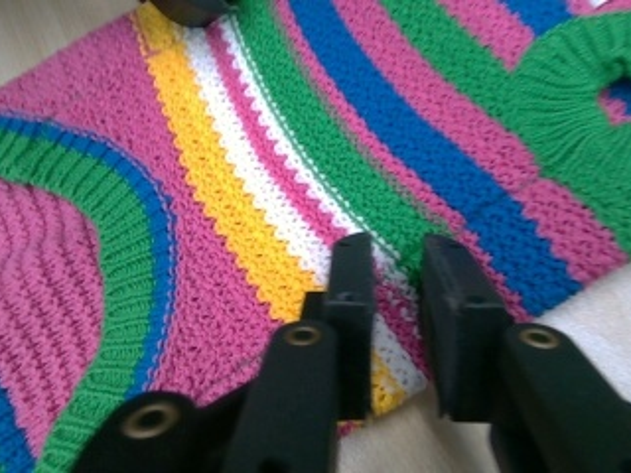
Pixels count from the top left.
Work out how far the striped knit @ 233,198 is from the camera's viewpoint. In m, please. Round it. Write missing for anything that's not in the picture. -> 0.11
